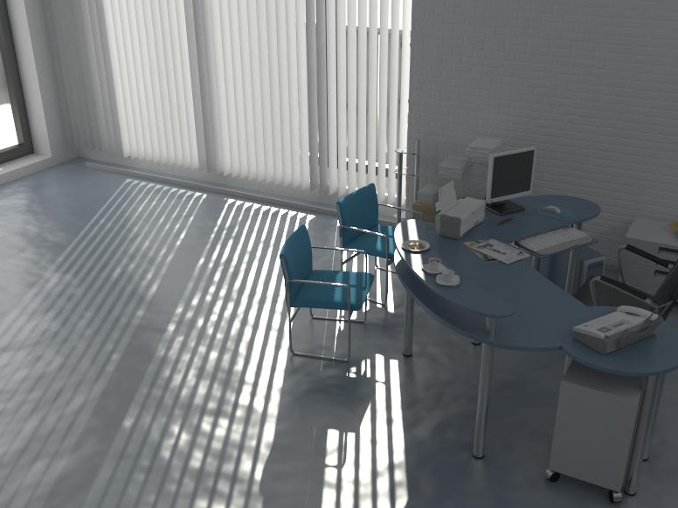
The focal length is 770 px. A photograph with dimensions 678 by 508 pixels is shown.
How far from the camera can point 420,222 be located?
15.3 ft

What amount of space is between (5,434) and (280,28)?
417cm

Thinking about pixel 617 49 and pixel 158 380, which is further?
pixel 617 49

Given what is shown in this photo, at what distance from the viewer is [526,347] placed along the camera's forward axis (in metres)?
3.62

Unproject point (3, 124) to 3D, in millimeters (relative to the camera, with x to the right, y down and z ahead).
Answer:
(-3569, -1377, 8336)

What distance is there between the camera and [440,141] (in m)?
6.44

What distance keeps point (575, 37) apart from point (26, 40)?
18.2 feet

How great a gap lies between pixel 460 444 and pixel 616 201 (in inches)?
106

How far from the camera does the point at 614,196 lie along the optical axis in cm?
590

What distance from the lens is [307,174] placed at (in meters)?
7.38

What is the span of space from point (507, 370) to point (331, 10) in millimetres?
3499

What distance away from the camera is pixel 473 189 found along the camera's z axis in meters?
6.45

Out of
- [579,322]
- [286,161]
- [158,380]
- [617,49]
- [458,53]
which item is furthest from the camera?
[286,161]

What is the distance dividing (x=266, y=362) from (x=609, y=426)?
2.18 meters

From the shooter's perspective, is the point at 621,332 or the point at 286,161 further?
the point at 286,161

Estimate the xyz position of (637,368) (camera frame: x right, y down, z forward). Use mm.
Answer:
(1338, 515, 3440)

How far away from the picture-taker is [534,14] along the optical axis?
570 centimetres

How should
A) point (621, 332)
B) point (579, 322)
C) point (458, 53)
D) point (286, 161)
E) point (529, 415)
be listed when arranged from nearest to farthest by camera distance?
point (621, 332) → point (579, 322) → point (529, 415) → point (458, 53) → point (286, 161)

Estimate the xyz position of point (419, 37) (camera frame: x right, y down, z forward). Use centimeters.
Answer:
(64, -172, 620)

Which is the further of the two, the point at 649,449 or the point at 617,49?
the point at 617,49

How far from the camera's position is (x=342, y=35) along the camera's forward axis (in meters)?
6.64

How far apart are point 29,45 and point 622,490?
7.11m

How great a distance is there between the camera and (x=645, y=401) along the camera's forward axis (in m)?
3.55
